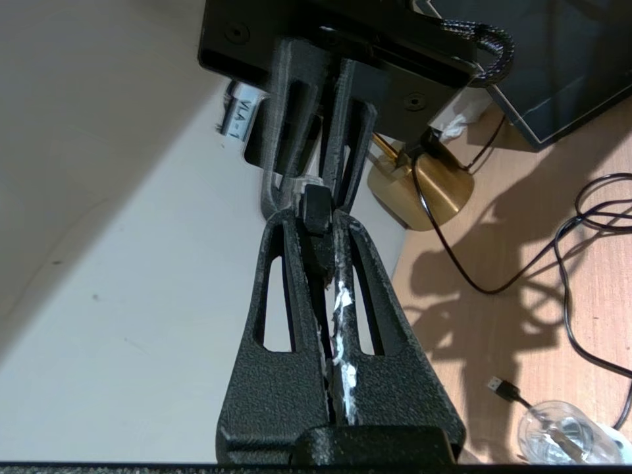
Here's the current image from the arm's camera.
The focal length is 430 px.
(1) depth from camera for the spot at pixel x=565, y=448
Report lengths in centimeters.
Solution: about 28.1 cm
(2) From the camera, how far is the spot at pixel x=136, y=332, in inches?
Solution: about 15.6 in
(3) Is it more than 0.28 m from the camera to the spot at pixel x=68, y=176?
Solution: yes
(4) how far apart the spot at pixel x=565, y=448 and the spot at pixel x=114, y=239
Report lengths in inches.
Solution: about 15.9 in
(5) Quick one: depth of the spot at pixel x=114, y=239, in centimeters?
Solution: about 41.1 cm
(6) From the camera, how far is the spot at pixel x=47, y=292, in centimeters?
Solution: about 35.7 cm
